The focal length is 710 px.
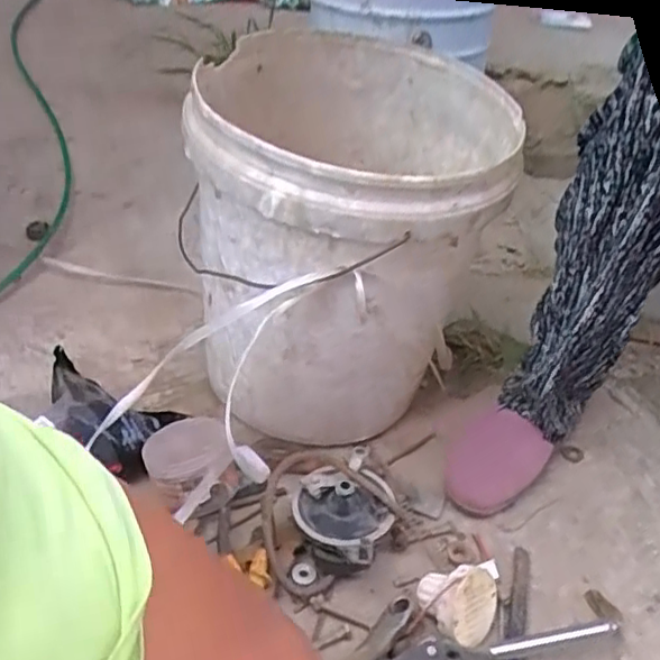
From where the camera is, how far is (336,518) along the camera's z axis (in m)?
0.68

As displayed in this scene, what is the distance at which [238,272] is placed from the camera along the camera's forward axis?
26.96 inches

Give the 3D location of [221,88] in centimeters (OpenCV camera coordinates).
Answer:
(-11.6, -25.9, 75.6)

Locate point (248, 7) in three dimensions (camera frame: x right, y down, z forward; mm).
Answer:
(-188, -744, 1625)

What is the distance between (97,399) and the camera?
0.76m

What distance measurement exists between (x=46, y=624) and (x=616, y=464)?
0.77 m

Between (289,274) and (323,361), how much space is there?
0.11 meters

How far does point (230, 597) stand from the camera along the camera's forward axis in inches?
10.13

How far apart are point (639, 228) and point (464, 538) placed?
35.6 centimetres

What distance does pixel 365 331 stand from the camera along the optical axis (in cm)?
68.4

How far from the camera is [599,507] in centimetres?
78.0

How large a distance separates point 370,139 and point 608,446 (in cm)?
46.9

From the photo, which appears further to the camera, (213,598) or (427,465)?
(427,465)

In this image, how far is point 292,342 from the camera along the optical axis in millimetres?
687

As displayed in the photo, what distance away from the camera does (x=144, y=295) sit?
0.93 m

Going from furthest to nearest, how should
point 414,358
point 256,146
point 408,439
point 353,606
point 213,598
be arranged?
point 408,439, point 414,358, point 353,606, point 256,146, point 213,598

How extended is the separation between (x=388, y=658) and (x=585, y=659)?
0.19m

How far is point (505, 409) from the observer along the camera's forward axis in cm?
80.6

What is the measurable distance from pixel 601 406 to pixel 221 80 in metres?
0.61

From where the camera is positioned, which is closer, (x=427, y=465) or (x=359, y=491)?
(x=359, y=491)

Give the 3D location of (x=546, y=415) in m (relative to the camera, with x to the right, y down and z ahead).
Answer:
(0.234, 0.093, 0.763)

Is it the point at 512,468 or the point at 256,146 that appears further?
the point at 512,468

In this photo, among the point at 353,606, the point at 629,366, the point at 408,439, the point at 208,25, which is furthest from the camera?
the point at 208,25
